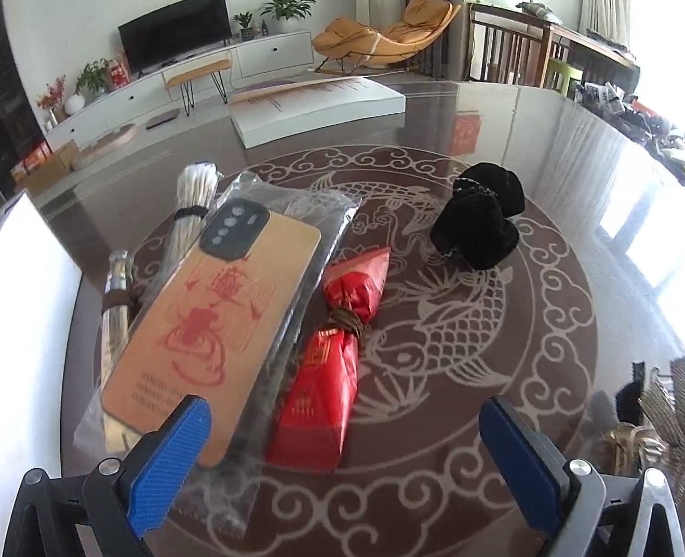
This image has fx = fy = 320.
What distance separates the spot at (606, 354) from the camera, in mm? 151
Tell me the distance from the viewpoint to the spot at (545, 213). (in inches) 9.4
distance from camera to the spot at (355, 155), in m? 0.299
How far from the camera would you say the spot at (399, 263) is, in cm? 20.5
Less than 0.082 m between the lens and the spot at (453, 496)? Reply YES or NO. NO
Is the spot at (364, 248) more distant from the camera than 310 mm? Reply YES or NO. NO
